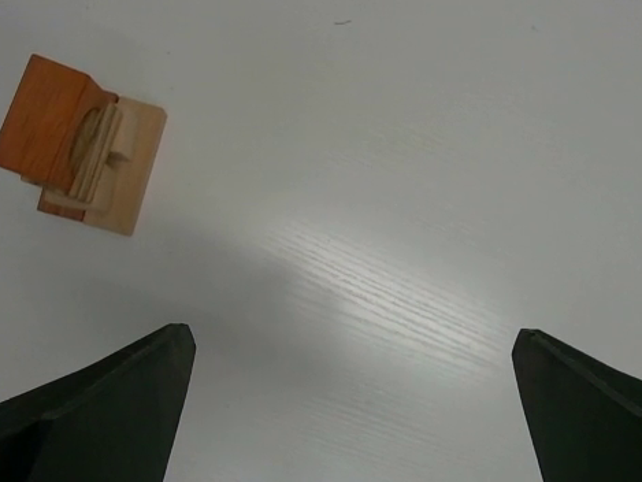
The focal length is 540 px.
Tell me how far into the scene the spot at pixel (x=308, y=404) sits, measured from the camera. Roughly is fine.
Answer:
About 380 millimeters.
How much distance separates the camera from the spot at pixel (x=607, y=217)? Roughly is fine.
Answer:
About 404 millimeters.
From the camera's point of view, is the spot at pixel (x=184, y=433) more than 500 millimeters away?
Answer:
No.
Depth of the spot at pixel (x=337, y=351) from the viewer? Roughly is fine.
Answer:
About 384 millimeters.
